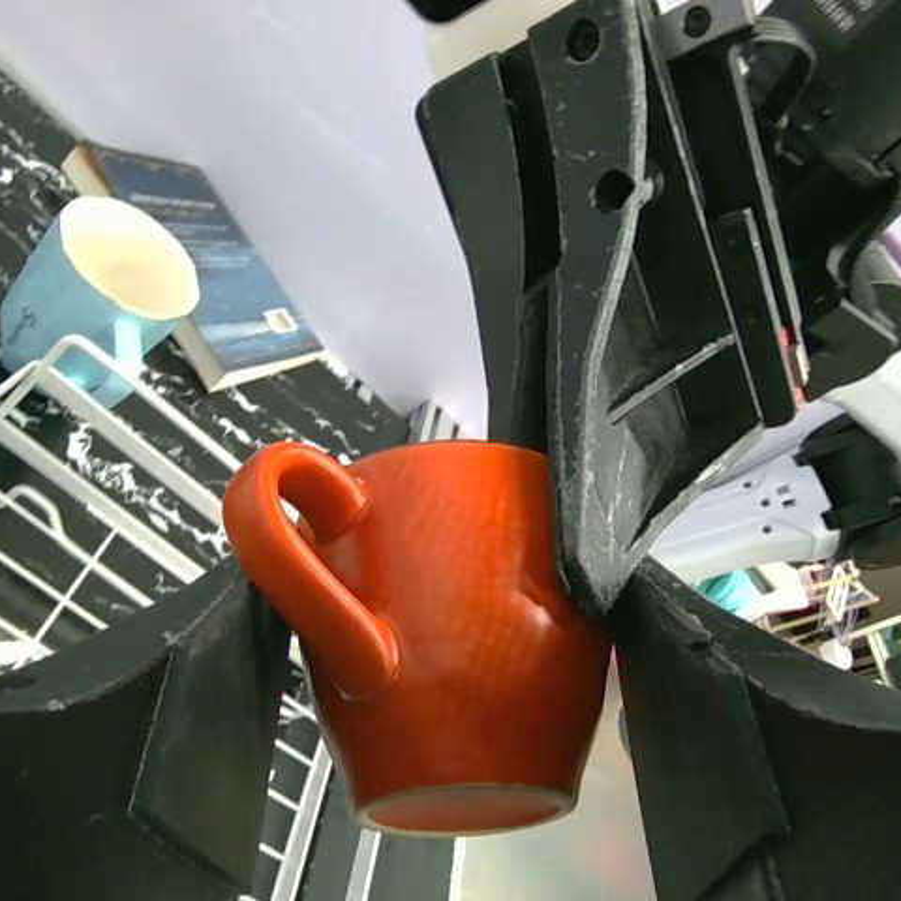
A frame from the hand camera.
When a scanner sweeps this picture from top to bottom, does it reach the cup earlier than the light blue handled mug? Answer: No
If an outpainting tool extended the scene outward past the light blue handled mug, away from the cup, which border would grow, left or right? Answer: Left
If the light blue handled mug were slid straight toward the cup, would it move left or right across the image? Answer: Right
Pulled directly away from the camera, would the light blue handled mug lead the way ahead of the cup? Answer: Yes
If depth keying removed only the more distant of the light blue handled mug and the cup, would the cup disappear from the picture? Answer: No
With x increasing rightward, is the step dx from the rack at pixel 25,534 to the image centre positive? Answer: Yes
